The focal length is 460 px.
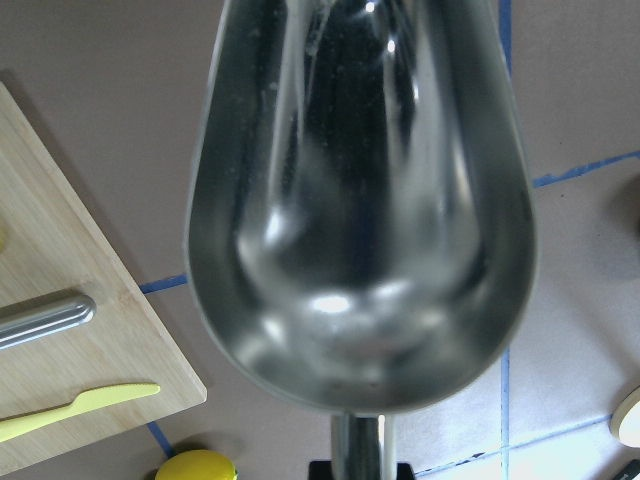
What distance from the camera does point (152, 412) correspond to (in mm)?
464

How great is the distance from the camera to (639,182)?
0.448 metres

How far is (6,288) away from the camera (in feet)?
1.204

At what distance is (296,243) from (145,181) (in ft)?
0.962

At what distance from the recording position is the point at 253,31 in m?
0.109

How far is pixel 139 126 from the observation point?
339mm

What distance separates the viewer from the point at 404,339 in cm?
9.8

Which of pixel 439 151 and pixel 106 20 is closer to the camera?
pixel 439 151

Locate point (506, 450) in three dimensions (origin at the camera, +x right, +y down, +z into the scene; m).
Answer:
(0.263, 0.300, 0.651)

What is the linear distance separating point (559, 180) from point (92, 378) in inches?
18.60

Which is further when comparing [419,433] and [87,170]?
[419,433]

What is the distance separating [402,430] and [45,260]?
17.78 inches

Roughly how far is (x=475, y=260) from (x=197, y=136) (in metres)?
0.287

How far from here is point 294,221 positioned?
104 mm

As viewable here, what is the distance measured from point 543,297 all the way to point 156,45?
450mm

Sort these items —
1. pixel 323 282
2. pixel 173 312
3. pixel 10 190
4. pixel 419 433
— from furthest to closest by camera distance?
pixel 419 433 → pixel 173 312 → pixel 10 190 → pixel 323 282

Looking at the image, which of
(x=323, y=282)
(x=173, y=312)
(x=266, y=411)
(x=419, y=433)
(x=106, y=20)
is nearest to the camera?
(x=323, y=282)

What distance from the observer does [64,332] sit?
0.398 m

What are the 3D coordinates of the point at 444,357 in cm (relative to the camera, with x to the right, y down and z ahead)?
(2.7, 2.6, 9.9)

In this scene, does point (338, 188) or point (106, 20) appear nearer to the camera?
point (338, 188)

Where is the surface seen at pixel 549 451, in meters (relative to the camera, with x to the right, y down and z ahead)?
(0.336, 0.313, 0.674)

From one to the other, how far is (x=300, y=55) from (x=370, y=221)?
0.136 ft

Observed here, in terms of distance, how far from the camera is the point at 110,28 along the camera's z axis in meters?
0.305
